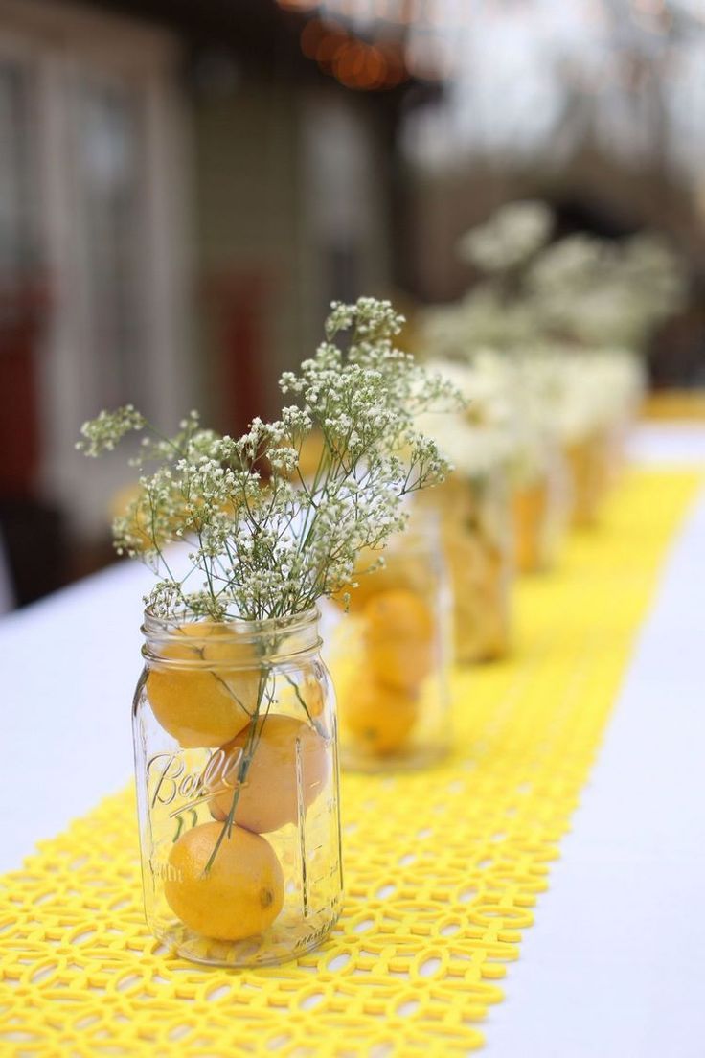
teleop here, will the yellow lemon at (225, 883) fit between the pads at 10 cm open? yes
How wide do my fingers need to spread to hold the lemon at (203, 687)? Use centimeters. ~6.1 cm
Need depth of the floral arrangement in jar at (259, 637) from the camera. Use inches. ~36.6 in
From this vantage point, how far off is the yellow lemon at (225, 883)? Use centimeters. ~92.6 cm
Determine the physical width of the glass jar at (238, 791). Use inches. ~3.8 in
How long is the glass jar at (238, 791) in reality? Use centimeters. ~16.7 cm
